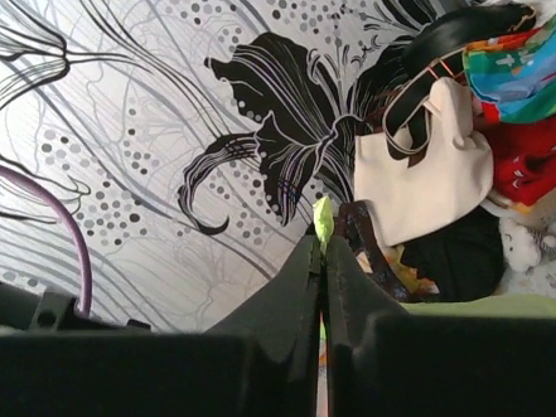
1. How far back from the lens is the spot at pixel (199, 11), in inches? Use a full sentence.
The z-distance from the camera to the spot at pixel (199, 11) is 28.7 in.
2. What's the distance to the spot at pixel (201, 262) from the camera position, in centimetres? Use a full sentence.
The camera sees the spot at pixel (201, 262) at a depth of 88.6 cm.
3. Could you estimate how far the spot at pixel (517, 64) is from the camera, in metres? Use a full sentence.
The spot at pixel (517, 64) sits 0.708 m from the camera.
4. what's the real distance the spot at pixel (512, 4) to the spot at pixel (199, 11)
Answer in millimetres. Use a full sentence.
From the spot at pixel (512, 4) to the spot at pixel (199, 11) it is 484 mm.
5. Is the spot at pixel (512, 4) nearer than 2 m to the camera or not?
Yes.
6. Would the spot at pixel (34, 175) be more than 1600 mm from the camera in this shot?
No.
